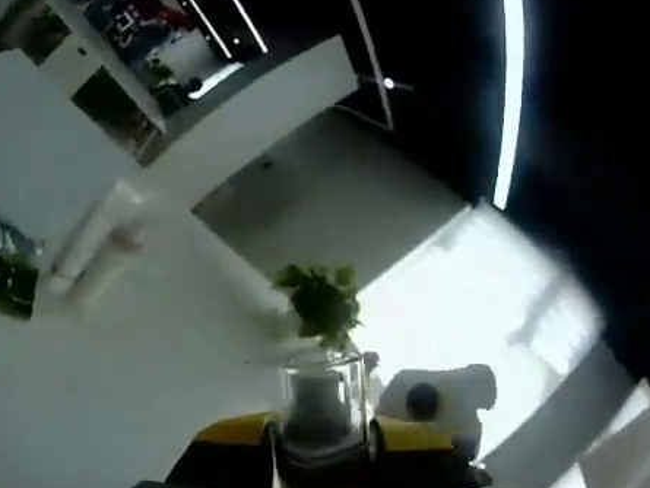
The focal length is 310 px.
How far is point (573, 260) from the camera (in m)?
2.098
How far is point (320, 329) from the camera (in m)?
1.109
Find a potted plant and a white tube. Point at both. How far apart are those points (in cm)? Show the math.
Potted plant: pixel (320, 303), depth ≈ 113.3 cm
White tube: pixel (95, 234), depth ≈ 29.3 cm
Gap in the image plane ≈ 29.4 cm
Depth gap = 113.3 - 29.3 = 84.0 cm
Distance = sqrt(gap in the image plane^2 + depth gap^2) = sqrt(29.4^2 + 84.0^2) = 89.0 cm
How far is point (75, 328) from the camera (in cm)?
30.2
